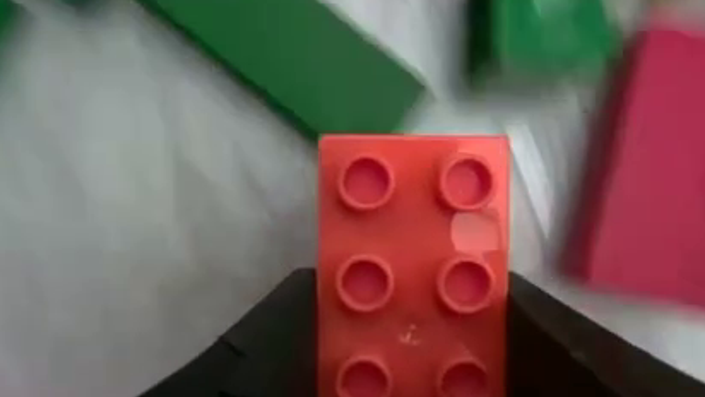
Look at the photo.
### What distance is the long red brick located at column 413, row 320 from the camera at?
8.8cm

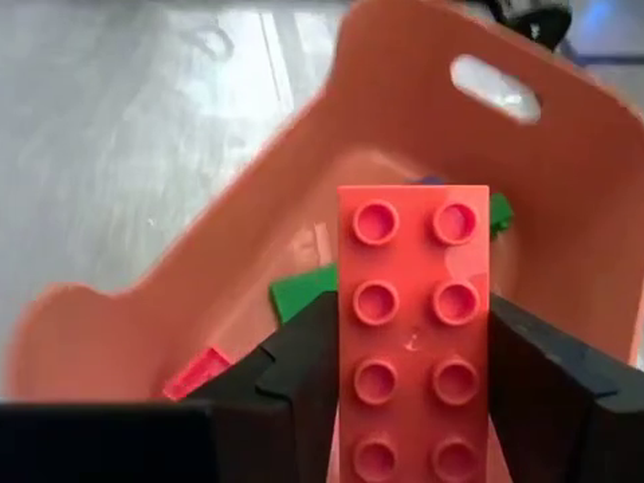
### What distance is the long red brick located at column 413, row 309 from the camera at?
9.1cm

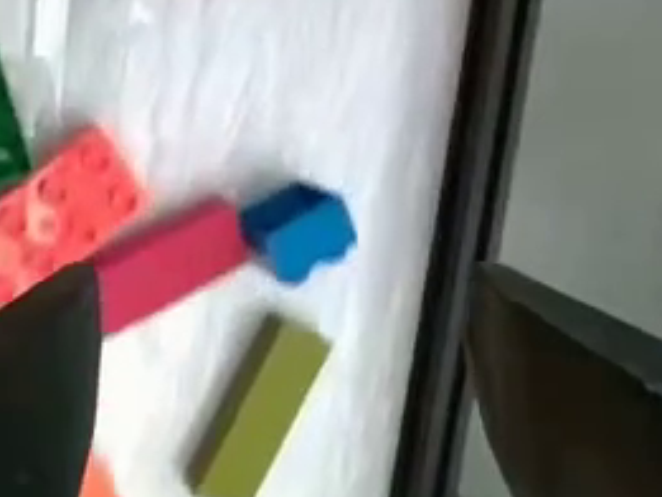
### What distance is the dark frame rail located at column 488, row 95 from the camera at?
33.0cm

